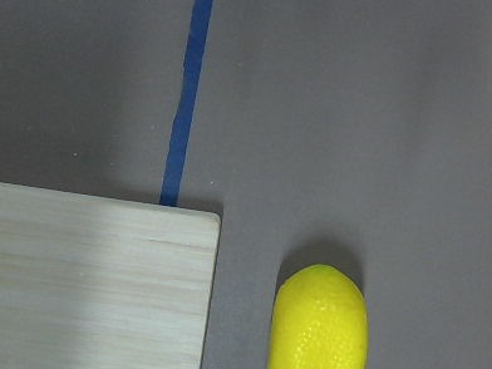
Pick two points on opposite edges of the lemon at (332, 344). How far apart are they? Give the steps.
Actual size ≈ 5.0 cm
Edges: (270, 340), (366, 347)
Size in the image = √((366 - 270)² + (347 - 340)²) = 96 px
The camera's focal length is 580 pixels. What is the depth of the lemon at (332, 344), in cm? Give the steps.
Depth = focal length · actual size / size in the image = 580 · 5.0 / 96 = 30.2 cm
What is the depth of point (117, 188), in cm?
32.5
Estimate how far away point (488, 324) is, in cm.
34.7
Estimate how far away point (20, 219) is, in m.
0.31
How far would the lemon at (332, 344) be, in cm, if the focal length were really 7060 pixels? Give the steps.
Depth = focal length · actual size / size in the image = 7060 · 5.0 / 96 = 367.7 cm
